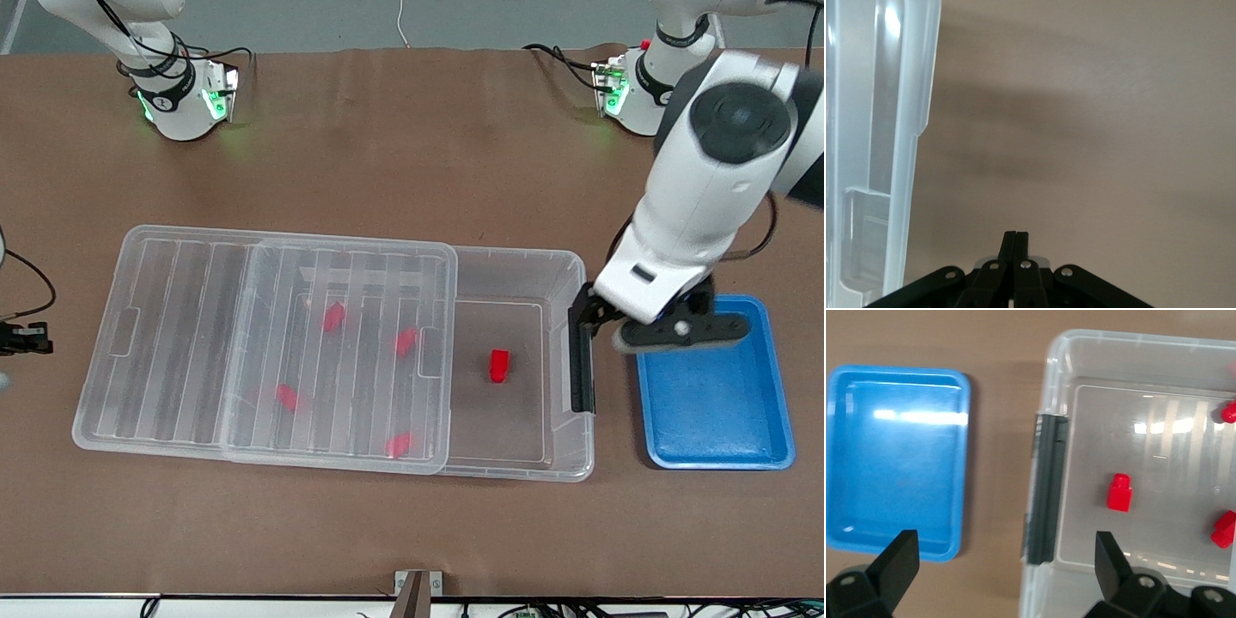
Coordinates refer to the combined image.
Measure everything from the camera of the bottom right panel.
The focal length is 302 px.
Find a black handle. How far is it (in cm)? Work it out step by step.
Position in the image: (1047, 486)
Edge pixels: (1038, 564), (1053, 415)
Size in pixels = √((1053 - 1038)² + (564 - 415)²) = 150 px
True size ≈ 17.5 cm
Distance = focal length × true size / size in pixels = 302 × 17.5 / 150 = 35.2 cm
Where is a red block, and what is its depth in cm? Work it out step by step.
Position in the image: (1119, 492)
Edge pixels: (1116, 510), (1124, 474)
Size in pixels = √((1124 - 1116)² + (510 - 474)²) = 37 px
True size ≈ 5.7 cm
Distance = focal length × true size / size in pixels = 302 × 5.7 / 37 = 46.5 cm
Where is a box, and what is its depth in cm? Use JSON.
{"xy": [1147, 346], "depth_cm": 34.6}
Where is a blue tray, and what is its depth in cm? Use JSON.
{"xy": [891, 470], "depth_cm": 54.8}
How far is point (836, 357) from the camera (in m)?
0.557
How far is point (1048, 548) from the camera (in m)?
0.354
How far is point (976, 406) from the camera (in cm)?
53.0
